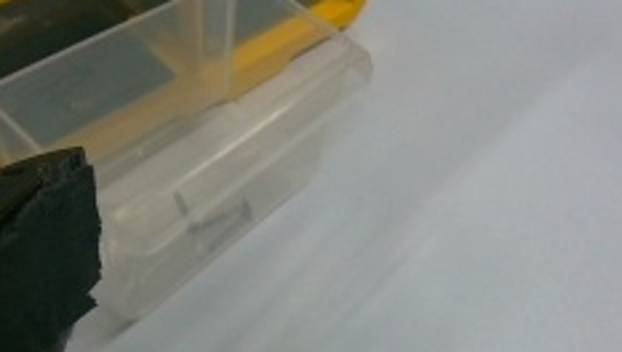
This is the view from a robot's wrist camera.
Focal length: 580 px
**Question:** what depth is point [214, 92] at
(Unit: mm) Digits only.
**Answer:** 303

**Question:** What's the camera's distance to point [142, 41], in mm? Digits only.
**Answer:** 233

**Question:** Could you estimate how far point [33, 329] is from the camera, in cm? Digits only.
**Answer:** 7.3

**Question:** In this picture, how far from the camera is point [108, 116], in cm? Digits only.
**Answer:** 24.8

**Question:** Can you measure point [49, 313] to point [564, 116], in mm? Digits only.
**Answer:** 362

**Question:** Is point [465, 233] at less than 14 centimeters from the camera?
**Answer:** no

